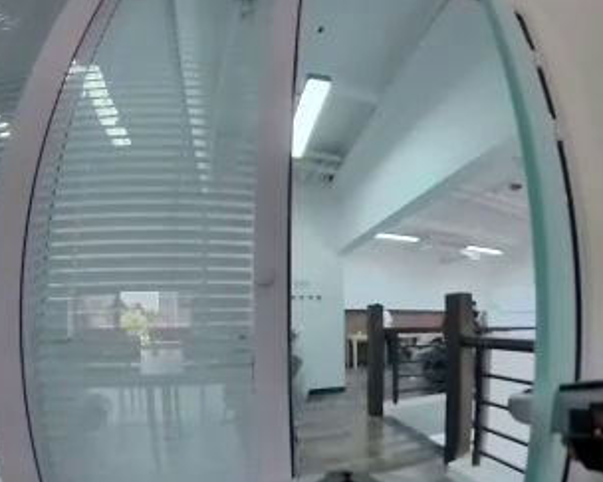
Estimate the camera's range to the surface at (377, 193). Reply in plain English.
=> I'd estimate 3.13 m.
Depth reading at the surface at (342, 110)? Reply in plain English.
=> The depth is 3.41 m.
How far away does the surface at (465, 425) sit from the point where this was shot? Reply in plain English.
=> Somewhere near 1.47 m.
